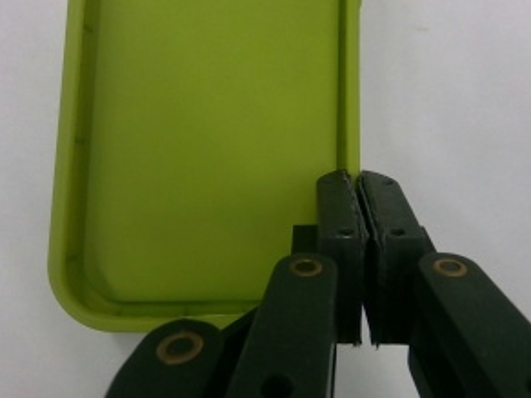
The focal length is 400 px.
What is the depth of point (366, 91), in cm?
14.3
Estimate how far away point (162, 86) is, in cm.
9.3
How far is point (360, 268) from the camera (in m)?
0.073
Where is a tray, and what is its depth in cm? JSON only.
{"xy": [208, 99], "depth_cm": 9.4}
